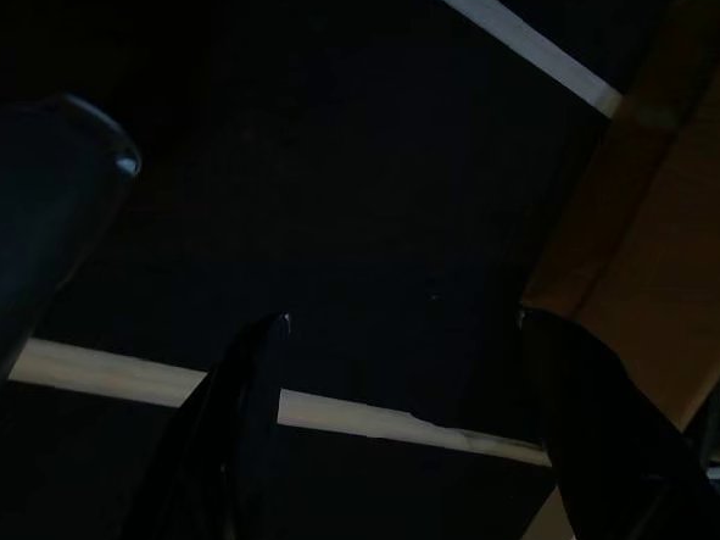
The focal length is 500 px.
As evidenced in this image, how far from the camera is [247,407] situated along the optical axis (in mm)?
79

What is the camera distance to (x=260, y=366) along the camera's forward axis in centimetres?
8.7

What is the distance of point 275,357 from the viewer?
94 millimetres

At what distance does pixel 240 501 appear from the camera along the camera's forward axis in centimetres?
7.2

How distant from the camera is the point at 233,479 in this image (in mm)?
70

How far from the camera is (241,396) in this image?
8.0 centimetres

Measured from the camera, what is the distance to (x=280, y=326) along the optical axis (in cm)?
10.7
